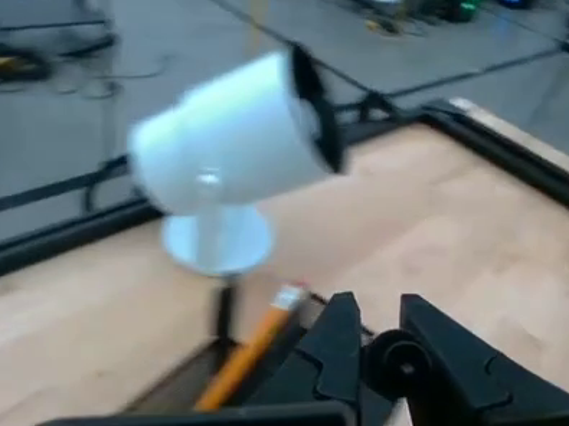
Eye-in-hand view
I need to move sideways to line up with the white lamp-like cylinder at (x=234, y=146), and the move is 3 in to the left.
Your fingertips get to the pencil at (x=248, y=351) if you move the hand 2 in to the left, 3 in down and 4 in forward.
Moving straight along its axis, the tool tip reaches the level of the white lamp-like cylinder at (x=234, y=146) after 9 in.
